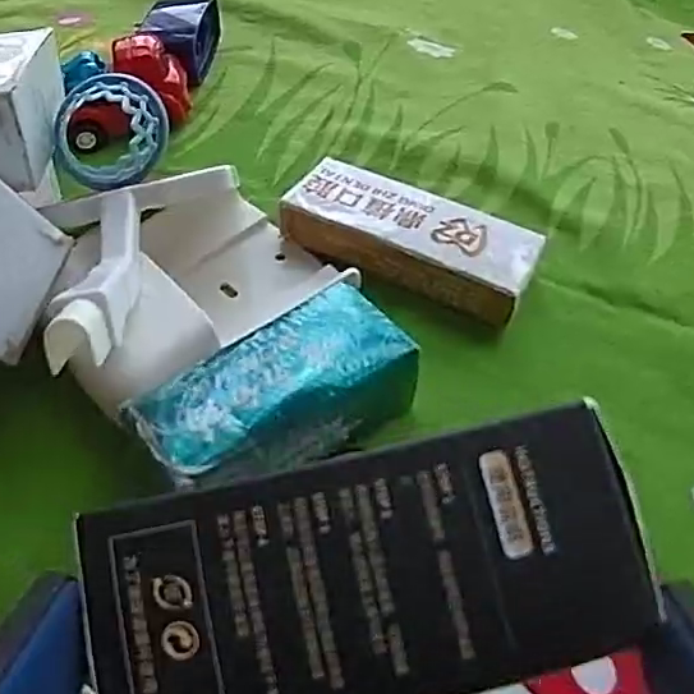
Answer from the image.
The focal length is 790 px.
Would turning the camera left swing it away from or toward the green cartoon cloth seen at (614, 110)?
away from
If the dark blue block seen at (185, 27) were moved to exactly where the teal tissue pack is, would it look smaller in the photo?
no
